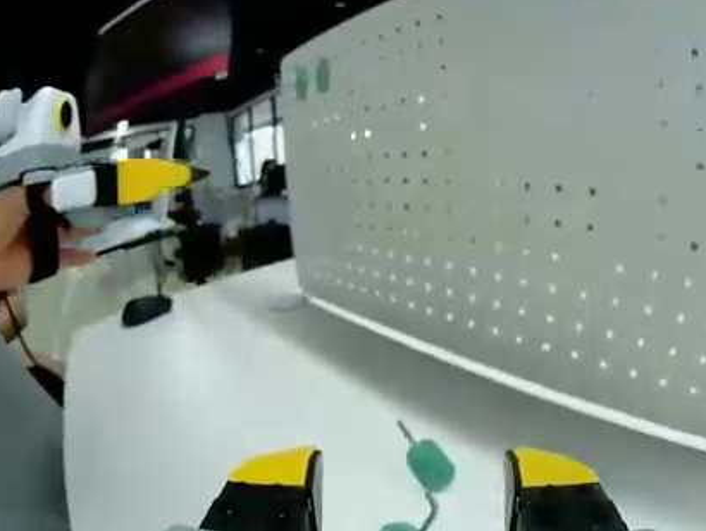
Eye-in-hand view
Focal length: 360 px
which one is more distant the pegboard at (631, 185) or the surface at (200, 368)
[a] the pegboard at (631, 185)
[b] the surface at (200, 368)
b
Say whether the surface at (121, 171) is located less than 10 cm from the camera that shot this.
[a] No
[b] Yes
a
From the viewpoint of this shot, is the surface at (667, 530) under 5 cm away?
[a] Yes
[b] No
b
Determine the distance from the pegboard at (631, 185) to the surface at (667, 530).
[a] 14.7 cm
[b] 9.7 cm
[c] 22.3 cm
c
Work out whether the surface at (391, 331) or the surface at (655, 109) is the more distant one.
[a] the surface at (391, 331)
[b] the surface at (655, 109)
a
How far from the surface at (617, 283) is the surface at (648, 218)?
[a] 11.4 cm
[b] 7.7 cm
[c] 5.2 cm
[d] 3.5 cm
c
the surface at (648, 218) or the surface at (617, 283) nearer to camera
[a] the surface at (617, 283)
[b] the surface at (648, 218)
b
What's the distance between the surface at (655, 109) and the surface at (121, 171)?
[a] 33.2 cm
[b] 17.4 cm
a
